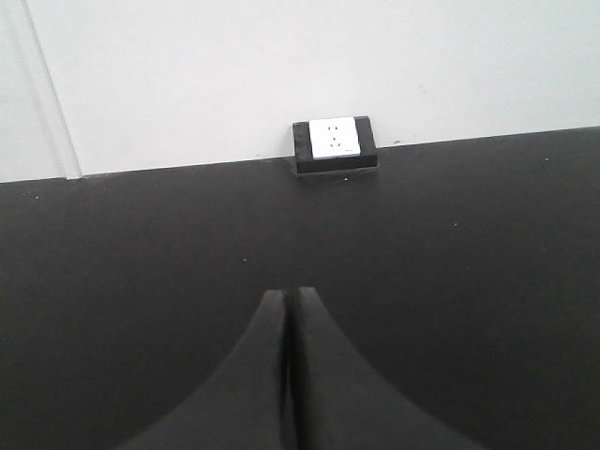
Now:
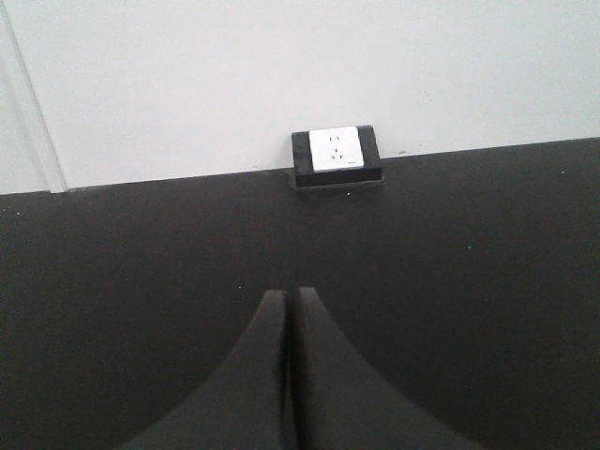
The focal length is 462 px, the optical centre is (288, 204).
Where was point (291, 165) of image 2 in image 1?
[292, 153]
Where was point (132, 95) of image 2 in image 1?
[143, 87]
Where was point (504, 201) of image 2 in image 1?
[490, 186]
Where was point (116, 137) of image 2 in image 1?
[128, 127]
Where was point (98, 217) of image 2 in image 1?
[112, 201]
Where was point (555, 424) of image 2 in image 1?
[522, 373]
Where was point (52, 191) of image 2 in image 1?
[68, 178]
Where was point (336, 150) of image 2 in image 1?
[334, 139]
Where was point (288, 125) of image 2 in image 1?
[289, 115]
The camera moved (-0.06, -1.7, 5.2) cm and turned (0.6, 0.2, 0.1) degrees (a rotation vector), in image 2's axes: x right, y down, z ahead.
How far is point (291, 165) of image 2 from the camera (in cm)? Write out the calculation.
Same point in image 1: (292, 153)
Lens distortion: small
Corrected for the turn = (292, 153) rotated by (-0.6, -0.2, -0.1) degrees = (290, 158)
Parallax in y = 158 − 165 = -7 px, too small to triangulate
Estimated depth ≈ 84.4 cm
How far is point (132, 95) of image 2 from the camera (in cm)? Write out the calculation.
Same point in image 1: (143, 87)
Lens distortion: small
Corrected for the turn = (143, 87) rotated by (-0.6, -0.2, -0.1) degrees = (141, 92)
Parallax in x = 141 − 132 = 9 px, too small to triangulate
Estimated depth ≈ 77.3 cm
